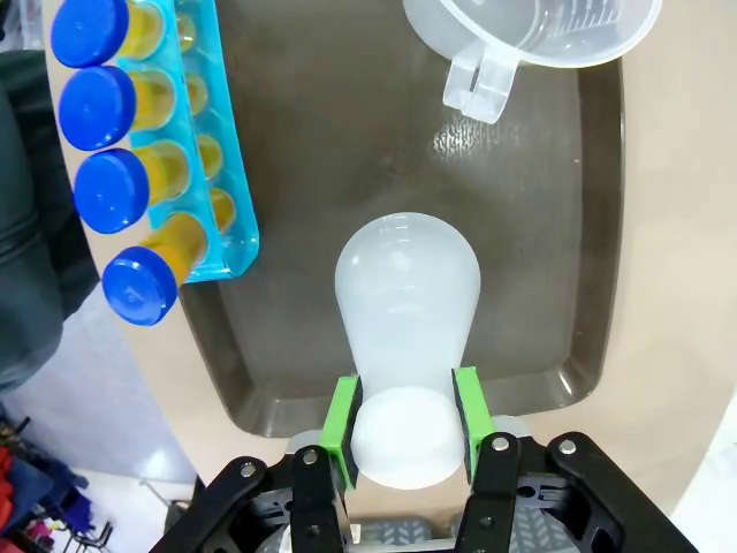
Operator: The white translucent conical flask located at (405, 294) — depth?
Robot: About 180 mm.
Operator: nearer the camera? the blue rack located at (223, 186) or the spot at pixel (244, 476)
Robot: The spot at pixel (244, 476) is in front.
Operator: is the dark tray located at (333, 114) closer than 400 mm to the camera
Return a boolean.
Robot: True
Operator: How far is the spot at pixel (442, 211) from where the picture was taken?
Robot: Looks like 254 mm.
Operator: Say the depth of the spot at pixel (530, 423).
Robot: Somewhere near 338 mm.
